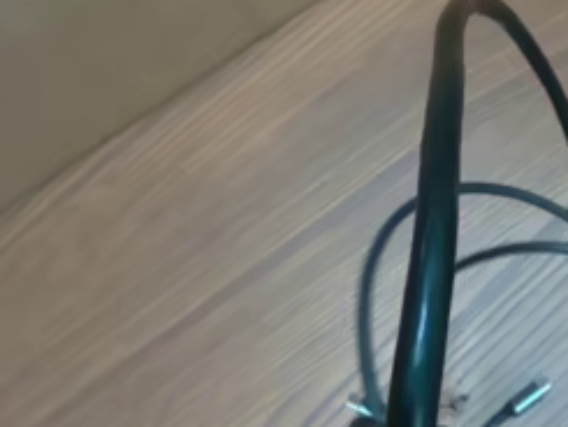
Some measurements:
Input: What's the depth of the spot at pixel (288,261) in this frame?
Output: 550 millimetres
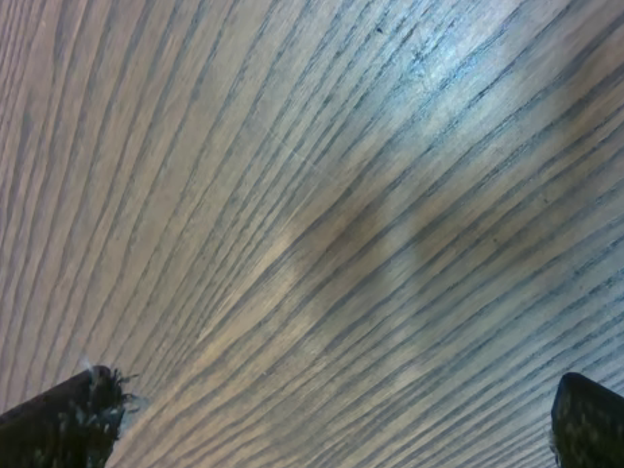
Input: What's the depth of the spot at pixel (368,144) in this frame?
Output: 134 millimetres
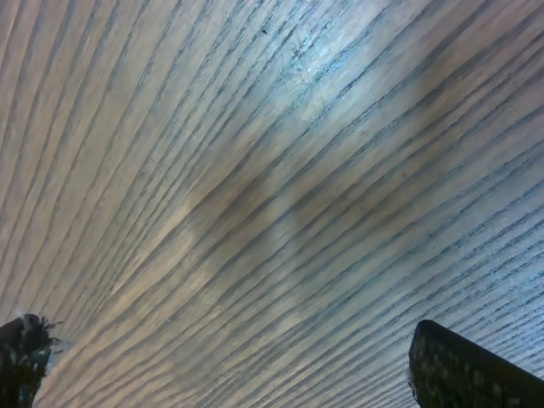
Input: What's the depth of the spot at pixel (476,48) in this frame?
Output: 110 millimetres
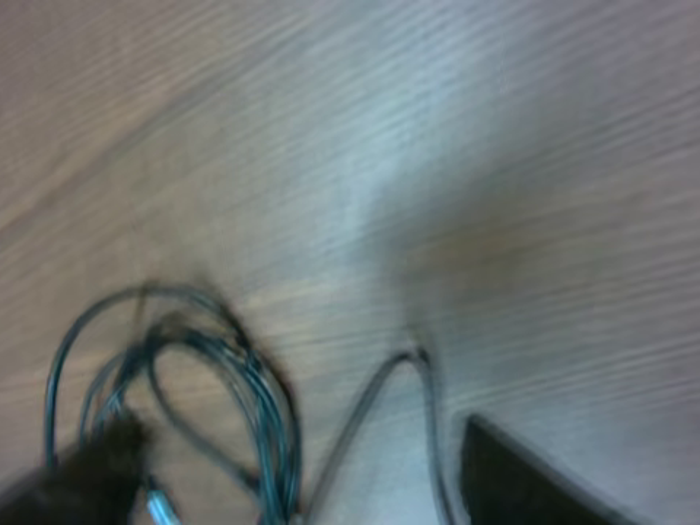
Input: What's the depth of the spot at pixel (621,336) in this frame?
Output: 233 millimetres
